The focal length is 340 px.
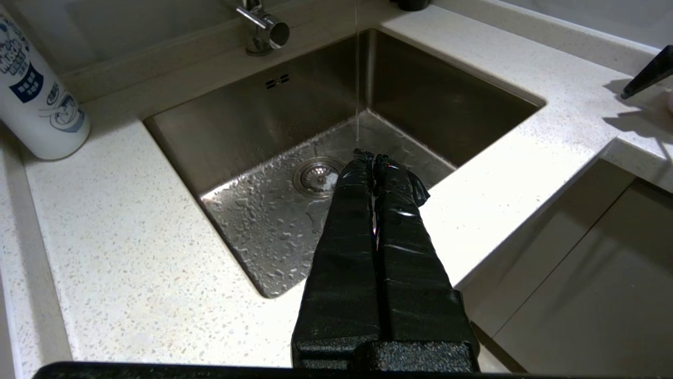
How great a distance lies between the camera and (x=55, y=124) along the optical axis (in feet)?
1.43

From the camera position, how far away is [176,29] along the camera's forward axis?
590 mm

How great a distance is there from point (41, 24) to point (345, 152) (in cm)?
54.3

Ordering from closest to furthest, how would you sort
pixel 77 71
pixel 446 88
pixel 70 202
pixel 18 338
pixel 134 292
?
pixel 18 338, pixel 134 292, pixel 70 202, pixel 77 71, pixel 446 88

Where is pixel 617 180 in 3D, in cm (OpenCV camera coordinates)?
(41.0, -2.2, 49.5)

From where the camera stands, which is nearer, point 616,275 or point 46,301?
point 46,301

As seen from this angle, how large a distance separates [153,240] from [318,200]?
13.95 inches

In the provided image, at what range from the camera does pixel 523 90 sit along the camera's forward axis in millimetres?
538

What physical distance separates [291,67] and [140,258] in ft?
1.48

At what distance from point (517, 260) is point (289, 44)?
25.96 inches

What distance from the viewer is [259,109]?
2.179 feet

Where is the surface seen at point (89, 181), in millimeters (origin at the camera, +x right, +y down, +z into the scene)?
(-315, -17, 431)

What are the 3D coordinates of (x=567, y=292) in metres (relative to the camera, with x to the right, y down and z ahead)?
(0.464, 0.195, 0.682)

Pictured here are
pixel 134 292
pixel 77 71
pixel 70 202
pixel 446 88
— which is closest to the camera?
pixel 134 292

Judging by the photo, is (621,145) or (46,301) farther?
(621,145)

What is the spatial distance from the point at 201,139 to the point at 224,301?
378mm

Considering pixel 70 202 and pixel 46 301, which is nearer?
pixel 46 301

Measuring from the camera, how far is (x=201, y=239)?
36.7 cm

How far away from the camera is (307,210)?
66.5 cm

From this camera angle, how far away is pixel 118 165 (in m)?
0.45

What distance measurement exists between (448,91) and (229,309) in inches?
21.67

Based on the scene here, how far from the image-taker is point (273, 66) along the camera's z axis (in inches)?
24.91

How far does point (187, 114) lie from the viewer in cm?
57.1
